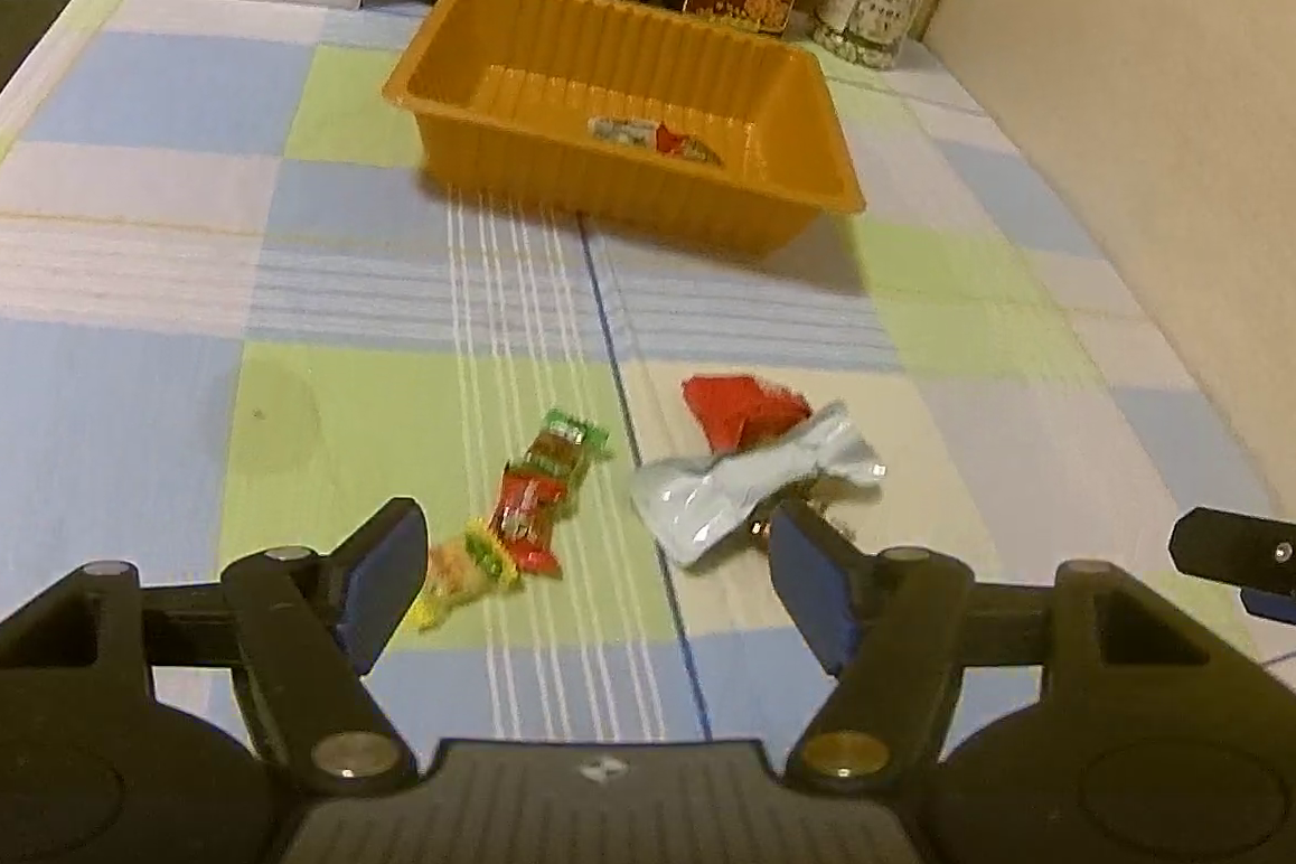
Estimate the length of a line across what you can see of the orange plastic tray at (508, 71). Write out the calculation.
Actual span: about 27.3 cm
Edge pixels: (400, 62), (851, 165)
Apparent span = sqrt((851 - 400)^2 + (165 - 62)^2) = 463 px
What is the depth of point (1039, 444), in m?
0.442
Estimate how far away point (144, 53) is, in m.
0.511
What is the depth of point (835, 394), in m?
0.434
